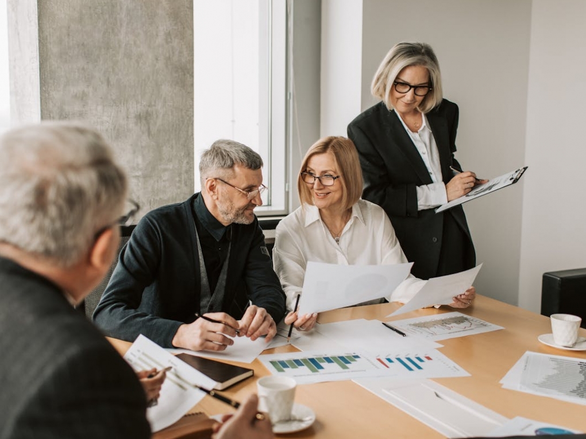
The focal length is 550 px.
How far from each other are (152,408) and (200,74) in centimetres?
239

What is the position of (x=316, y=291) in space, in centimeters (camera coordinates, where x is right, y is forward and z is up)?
(7, 161, -21)

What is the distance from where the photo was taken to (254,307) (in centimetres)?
158

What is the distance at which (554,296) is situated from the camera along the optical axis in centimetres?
262

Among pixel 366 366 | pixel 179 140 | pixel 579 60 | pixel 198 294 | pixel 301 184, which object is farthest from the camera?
pixel 579 60

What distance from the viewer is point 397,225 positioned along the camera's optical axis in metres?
2.58

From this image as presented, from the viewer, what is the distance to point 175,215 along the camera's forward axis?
192cm

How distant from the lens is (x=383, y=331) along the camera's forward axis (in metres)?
1.69

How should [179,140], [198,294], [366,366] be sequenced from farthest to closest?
[179,140], [198,294], [366,366]

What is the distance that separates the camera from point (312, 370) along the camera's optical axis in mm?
1384

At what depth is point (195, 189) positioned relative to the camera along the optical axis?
305cm

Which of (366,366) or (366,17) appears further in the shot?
(366,17)

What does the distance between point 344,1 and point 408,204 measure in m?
1.36

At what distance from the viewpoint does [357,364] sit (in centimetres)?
143

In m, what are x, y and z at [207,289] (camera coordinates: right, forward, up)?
(-0.30, 1.93, -0.25)

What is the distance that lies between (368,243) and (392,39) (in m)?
1.41

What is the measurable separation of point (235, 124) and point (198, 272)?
5.34 feet

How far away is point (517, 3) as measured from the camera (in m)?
3.64

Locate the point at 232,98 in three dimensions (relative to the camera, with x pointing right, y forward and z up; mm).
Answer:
(-362, 3319, 730)

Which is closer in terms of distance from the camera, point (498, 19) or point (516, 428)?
point (516, 428)

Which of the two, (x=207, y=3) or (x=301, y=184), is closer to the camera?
(x=301, y=184)

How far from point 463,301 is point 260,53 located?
2064 mm

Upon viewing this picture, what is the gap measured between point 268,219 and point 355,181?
1054 mm
